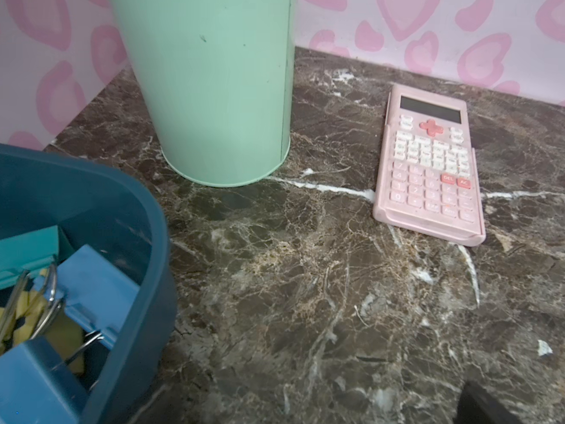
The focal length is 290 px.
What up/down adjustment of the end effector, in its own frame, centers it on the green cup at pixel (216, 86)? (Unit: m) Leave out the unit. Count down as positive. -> -0.083
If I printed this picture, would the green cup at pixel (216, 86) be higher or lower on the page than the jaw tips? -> higher
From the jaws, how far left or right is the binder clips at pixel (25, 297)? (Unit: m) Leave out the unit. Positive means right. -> -0.147
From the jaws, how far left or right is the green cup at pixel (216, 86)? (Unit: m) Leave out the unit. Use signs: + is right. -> -0.053
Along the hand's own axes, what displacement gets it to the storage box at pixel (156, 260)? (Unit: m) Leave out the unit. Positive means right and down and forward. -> [-0.061, -0.028, 0.033]
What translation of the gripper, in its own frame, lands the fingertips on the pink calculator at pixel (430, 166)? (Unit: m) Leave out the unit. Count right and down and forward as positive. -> [0.093, -0.027, 0.168]
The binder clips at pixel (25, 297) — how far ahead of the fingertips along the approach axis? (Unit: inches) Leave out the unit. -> 2.1
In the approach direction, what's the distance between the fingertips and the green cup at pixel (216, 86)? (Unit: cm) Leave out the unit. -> 11.0
